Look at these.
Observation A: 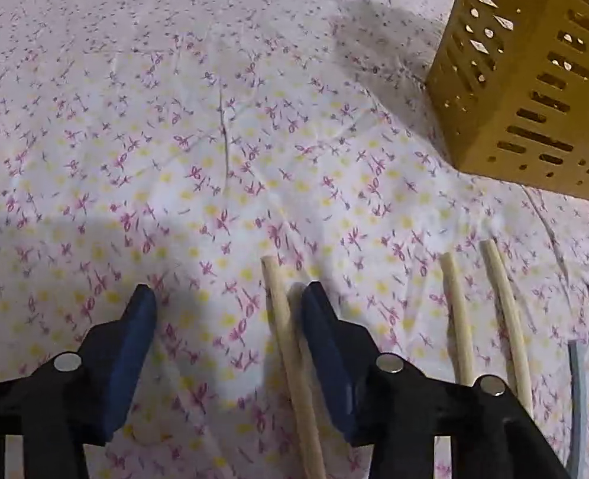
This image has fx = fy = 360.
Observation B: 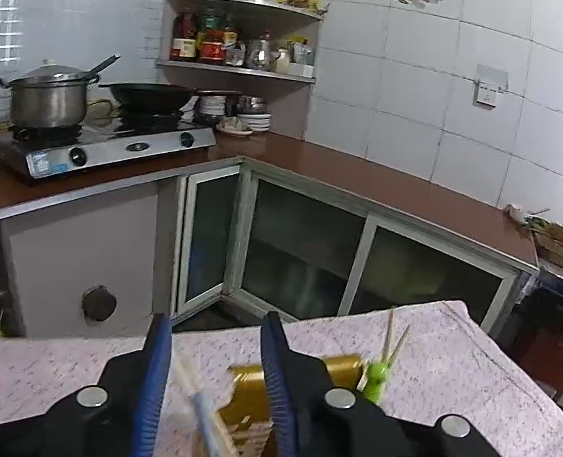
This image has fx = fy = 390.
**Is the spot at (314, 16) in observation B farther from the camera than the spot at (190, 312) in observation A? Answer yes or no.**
Yes.

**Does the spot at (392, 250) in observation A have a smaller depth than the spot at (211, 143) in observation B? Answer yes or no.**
Yes.

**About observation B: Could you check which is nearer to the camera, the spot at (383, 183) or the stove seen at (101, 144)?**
stove seen at (101, 144)

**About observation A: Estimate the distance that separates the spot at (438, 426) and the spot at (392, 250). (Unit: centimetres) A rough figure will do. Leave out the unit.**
8

